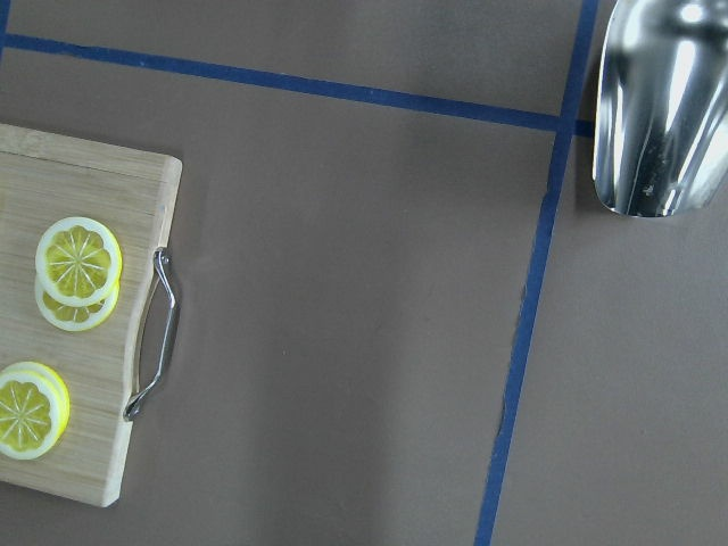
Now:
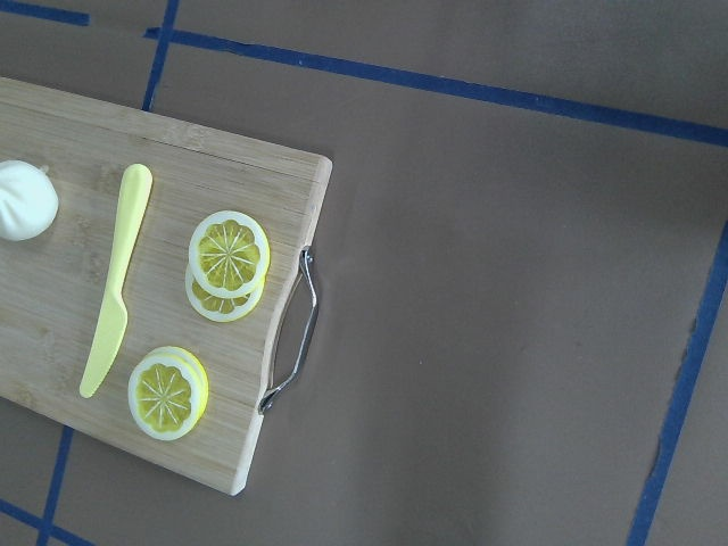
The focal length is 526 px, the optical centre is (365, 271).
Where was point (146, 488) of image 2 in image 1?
[14, 512]
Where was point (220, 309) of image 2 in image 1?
[74, 319]
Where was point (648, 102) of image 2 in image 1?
[470, 92]
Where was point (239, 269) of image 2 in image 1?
[90, 275]
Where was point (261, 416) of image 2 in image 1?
[128, 423]
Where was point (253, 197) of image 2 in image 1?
[100, 201]
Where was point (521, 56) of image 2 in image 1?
[354, 52]
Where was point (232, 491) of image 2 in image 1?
[104, 503]
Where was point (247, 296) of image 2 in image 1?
[101, 302]
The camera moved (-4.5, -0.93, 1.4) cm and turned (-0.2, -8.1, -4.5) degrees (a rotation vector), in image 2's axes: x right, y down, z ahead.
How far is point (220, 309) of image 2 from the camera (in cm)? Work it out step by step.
Same point in image 1: (74, 319)
Lens distortion: small
With the camera's turn undone = (74, 319) rotated by (0.2, 8.1, 4.5) degrees = (162, 295)
Disparity in x = 162 - 220 = -58 px
Pixels from centre = 162 - 365 = -203 px
Depth = (focal length * move right - pixels from centre * move ahead) / disparity = (526 * (-4.5) - (-203) * 1.4) / (-58) = (-2367 - (-284.2)) / (-58) = -2082.8 / (-58) = 35.9 cm
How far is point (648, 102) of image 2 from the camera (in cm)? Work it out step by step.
Same point in image 1: (470, 92)
Lens distortion: small
With the camera's turn undone = (470, 92) rotated by (0.2, 8.1, 4.5) degrees = (565, 95)
Disparity in x = 565 - 648 = -83 px
Pixels from centre = 565 - 365 = 200 px
Depth = (focal length * move right - pixels from centre * move ahead) / disparity = (526 * (-4.5) - 200 * 1.4) / (-83) = (-2367 - 280) / (-83) = -2647 / (-83) = 31.9 cm
